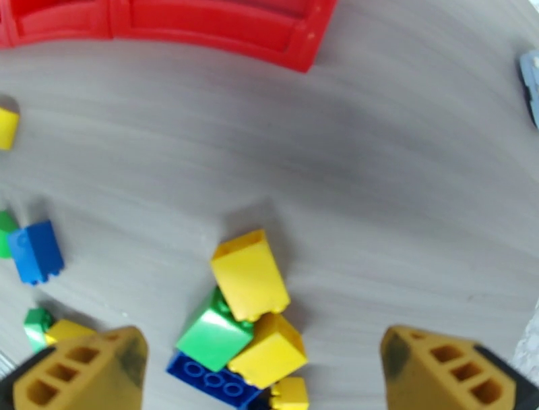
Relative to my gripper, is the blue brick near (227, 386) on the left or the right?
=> left
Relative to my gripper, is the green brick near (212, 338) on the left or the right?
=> left
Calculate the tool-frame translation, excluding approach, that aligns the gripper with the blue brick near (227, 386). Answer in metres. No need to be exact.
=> left: 0.03 metres and down: 0.11 metres
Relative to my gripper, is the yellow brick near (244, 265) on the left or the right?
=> left
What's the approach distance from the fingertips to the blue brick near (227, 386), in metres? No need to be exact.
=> 0.03 metres
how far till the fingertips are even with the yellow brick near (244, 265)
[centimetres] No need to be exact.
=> 6 centimetres
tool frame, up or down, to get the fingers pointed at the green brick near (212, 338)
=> down
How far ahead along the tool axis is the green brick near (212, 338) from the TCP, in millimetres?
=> 40 millimetres
